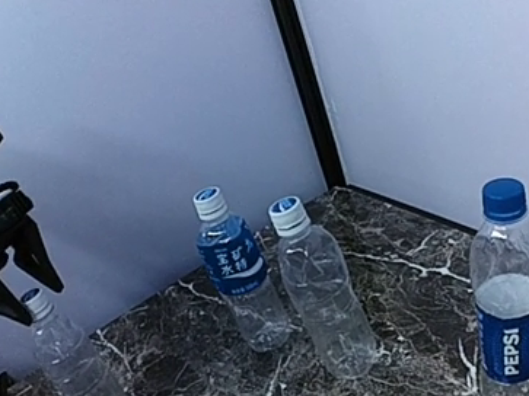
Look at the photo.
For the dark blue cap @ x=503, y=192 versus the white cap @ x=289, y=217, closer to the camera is the dark blue cap.
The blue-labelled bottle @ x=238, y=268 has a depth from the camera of 0.53 meters.
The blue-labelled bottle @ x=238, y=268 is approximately 0.06 meters in width.
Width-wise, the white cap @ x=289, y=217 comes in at 0.03 meters.
